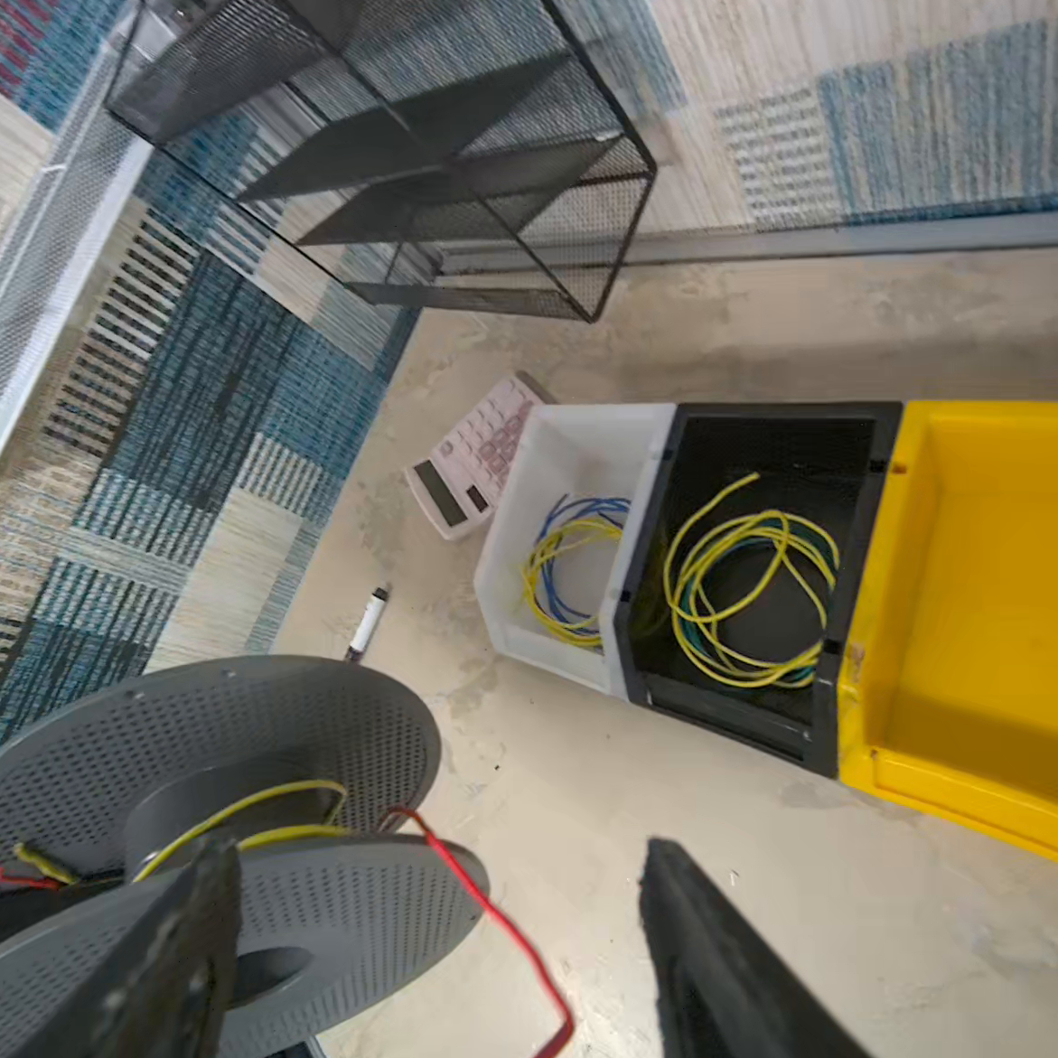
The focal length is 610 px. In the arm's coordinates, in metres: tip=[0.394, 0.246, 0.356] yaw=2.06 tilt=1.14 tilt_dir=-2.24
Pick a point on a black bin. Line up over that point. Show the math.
Black bin: at (652, 525)
Where the gripper would land: (856, 894)
Gap right in the image ≈ -0.040 m
Gap up in the image ≈ 0.188 m
Image right, in the arm's axes = (cos(yaw), sin(yaw)) = (cos(2.06), sin(2.06)) = (-0.470, 0.883)
Image up, in the arm's axes = (-sin(yaw), cos(yaw)) = (-0.883, -0.470)
Move = gap right · image right + gap up · image up = -0.040 · (-0.470, 0.883) + 0.188 · (-0.883, -0.470) = (-0.147, -0.124) m
New position = tip + move = (0.394, 0.246) + (-0.147, -0.124) = (0.247, 0.122) m
Length of the move = √((-0.147)² + (-0.124)²) = 0.192 m
Lined up already (within 0.02 m)? 0.192 ≥ 0.02, so no
